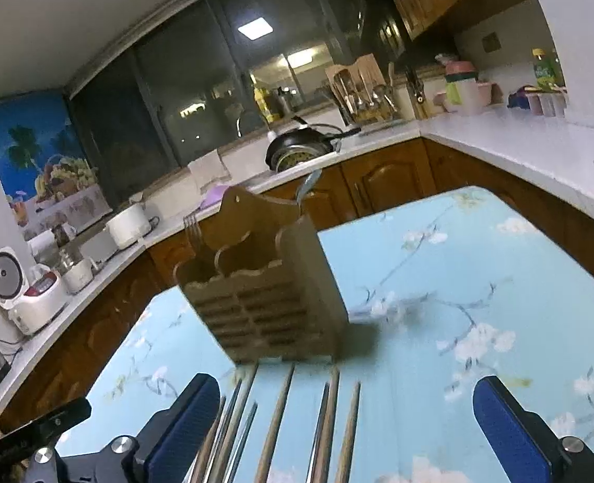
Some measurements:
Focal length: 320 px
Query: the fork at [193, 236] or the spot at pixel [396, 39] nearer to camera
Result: fork at [193, 236]
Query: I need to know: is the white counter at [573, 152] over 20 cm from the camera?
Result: yes
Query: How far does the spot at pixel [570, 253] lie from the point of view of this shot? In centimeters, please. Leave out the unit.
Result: 35.3
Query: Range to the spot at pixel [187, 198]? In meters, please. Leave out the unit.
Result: 2.034
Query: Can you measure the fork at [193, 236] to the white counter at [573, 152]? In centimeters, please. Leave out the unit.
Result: 60.7
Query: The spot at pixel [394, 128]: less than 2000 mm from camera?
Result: yes
